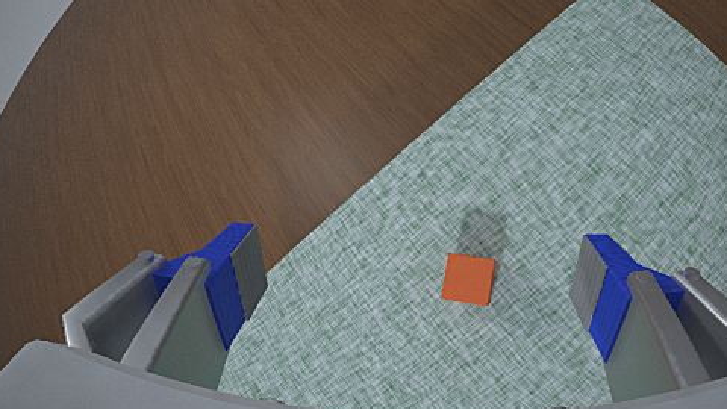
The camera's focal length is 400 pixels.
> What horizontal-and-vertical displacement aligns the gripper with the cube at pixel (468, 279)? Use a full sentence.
The gripper is lined up with the cube at pixel (468, 279) once it moves 0.046 m right and 0.173 m down.
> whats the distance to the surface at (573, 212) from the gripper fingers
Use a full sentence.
Right now, the surface at (573, 212) is 0.365 m from the gripper tips.
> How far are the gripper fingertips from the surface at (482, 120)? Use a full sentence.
Measured from the fingertips, the surface at (482, 120) is 0.391 m away.
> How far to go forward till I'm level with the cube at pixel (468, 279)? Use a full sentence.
Measured along the approach axis, the fingertips are short of the cube at pixel (468, 279) by 0.236 m.
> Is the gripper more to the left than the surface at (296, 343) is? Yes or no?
No
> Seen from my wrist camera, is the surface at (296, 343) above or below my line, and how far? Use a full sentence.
The TCP, moving up or down in the tool frame to center on the surface at (296, 343), needs to go 0.302 m down.
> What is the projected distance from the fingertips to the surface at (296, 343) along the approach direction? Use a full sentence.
Along where the gripper points, the separation between its tips and the surface at (296, 343) is 0.262 m.
